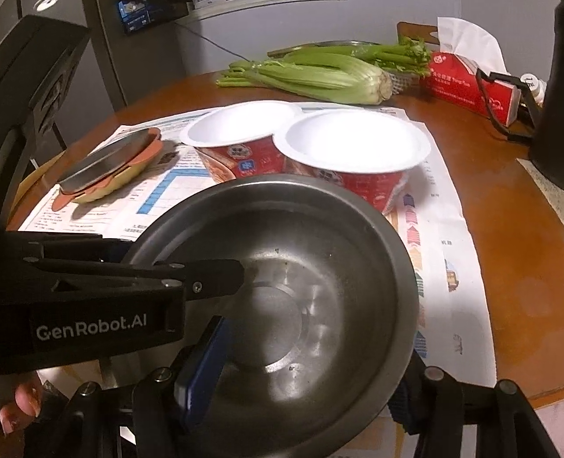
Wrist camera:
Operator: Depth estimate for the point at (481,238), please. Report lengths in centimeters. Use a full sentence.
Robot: The point at (481,238) sits 16.2 cm from the camera.
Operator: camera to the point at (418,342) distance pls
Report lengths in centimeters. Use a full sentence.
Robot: The estimated depth of the point at (418,342) from the camera is 12.1 cm.
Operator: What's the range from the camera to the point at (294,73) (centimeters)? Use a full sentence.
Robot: The point at (294,73) has a depth from the camera of 38.8 cm.
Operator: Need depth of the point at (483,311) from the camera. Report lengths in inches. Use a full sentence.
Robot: The z-distance from the camera to the point at (483,311) is 4.9 in.
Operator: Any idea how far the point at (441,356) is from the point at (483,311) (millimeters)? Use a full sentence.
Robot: A string stretched from the point at (441,356) to the point at (483,311) would measure 44 mm.
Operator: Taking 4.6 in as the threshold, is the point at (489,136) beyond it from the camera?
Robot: yes
